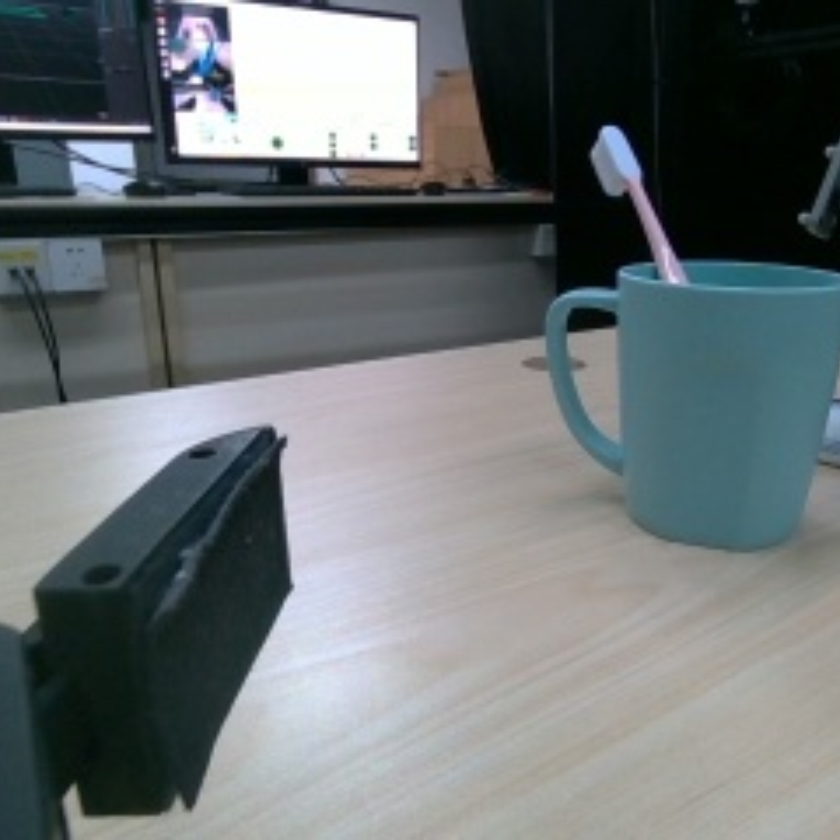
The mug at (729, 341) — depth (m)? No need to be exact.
0.26 m.
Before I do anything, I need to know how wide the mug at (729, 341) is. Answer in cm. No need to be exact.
11 cm.
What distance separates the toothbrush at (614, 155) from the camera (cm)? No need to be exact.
33 cm.
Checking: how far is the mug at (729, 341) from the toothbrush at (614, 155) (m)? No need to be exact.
0.12 m.
